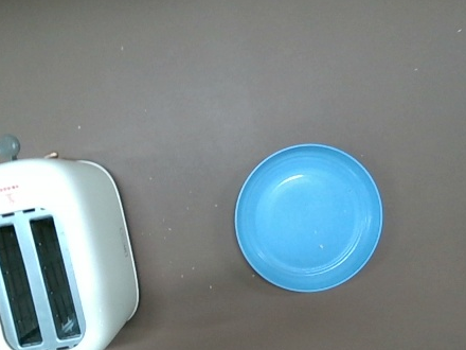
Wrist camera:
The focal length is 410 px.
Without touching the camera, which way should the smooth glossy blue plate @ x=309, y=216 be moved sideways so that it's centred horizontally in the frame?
Left
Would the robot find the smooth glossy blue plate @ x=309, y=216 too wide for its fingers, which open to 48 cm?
No
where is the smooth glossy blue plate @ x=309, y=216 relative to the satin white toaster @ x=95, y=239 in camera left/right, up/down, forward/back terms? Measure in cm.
Right 25.4 cm; up 2.8 cm; forward 13.2 cm
